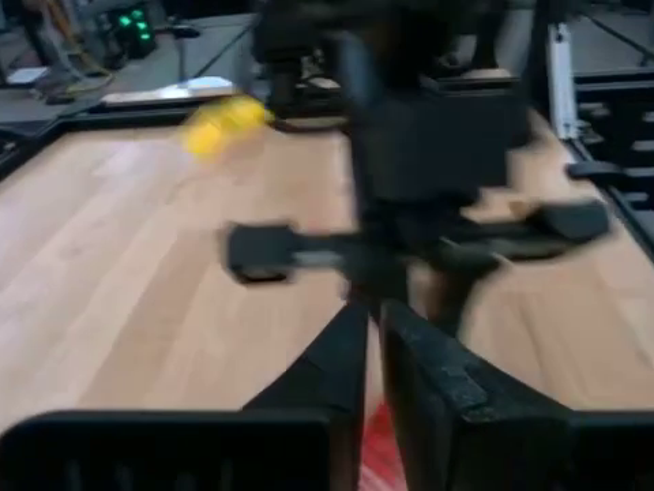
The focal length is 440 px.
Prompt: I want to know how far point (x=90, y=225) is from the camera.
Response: Approx. 18.9 inches.

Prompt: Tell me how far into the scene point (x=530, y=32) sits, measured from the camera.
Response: Approx. 22.5 inches.

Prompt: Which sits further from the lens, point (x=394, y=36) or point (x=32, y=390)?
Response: Point (x=32, y=390).

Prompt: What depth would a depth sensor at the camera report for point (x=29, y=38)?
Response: Approx. 161.2 inches.

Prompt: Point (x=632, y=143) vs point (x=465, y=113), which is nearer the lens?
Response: Point (x=465, y=113).

